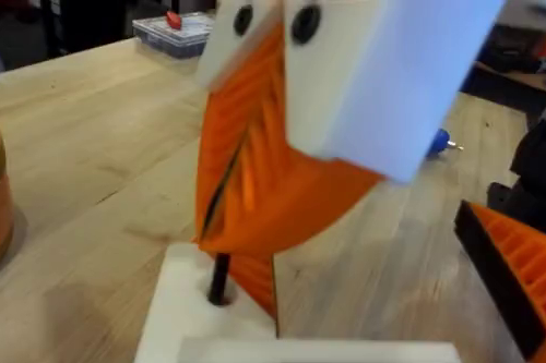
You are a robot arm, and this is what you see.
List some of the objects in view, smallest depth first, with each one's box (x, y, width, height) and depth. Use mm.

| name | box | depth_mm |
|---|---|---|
| blue screwdriver | [428, 129, 36, 27] | 600 |
| red object | [166, 11, 16, 20] | 787 |

